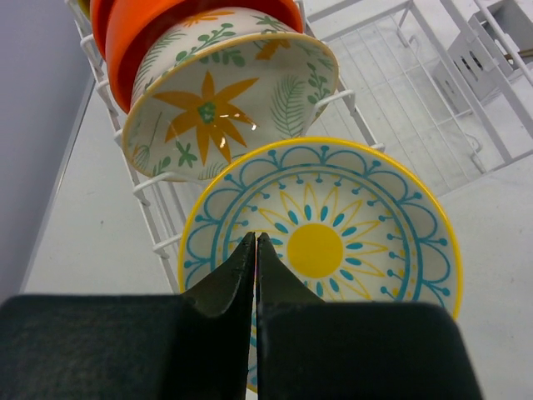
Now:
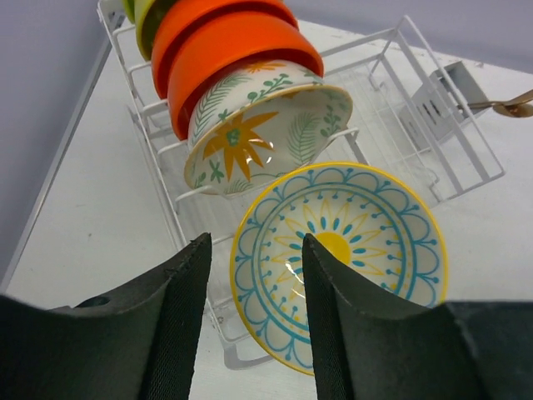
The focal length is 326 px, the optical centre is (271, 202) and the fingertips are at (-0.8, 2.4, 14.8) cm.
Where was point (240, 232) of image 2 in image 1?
[188, 232]
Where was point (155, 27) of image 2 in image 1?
out of view
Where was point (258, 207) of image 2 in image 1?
[208, 200]
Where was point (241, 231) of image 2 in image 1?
[190, 230]
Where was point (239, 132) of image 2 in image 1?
[214, 106]
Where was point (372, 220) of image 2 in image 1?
[368, 208]
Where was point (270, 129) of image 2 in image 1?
[250, 100]
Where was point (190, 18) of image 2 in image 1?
out of view
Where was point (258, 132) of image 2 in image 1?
[237, 105]
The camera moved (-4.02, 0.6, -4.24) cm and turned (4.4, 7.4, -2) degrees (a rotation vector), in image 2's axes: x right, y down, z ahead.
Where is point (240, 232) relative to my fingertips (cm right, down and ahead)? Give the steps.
Match in image 1: (188, 232)
Lens distortion: small
Without the rotation = (188, 232) rotated by (-4.4, -7.4, 2) degrees = (139, 256)
Parallax in x = 139 − 240 = -101 px
Pixels from centre = 139 − 271 = -132 px
Depth = (focal length × move right − pixels from centre × move ahead) / parallax = (326 × (-4.02) − (-132) × (-4.24)) / (-101) = (-1310.52 − 559.68) / (-101) = -1870.2 / (-101) = 18.5 cm
Right of the camera = (x − centre x) × depth / focal length = (240 − 271) × 18.5 / 326 = -1.8 cm
Down from the camera = (y − centre y) × depth / focal length = (232 − 202) × 18.5 / 326 = 1.7 cm
From the fingertips = (right, down, depth) − fingertips = (-1.8, 1.7, 18.5) − (-0.8, 2.4, 14.8) = (-1.0, -0.7, 3.7) cm
Between the fingers? no
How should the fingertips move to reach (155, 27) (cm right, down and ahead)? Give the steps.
Match in image 1: out of view, so can't triangulate
Estimated depth ≈ 22.1 cm
Right of the camera ≈ -8.0 cm
Down from the camera ≈ -12.1 cm
From the fingertips = (right, down, depth) − fingertips = (-8.0, -12.1, 22.1) − (-0.8, 2.4, 14.8) = (-7.2, -14.5, 7.3) cm
Between the fingers? no
